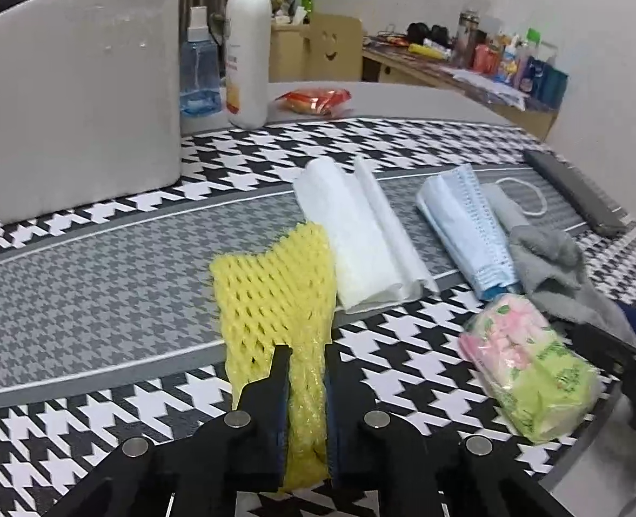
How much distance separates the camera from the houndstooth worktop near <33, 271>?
around 15.2 centimeters

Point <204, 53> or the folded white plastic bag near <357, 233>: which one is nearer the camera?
the folded white plastic bag near <357, 233>

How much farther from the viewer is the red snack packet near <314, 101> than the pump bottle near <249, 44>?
around 9.1 centimeters

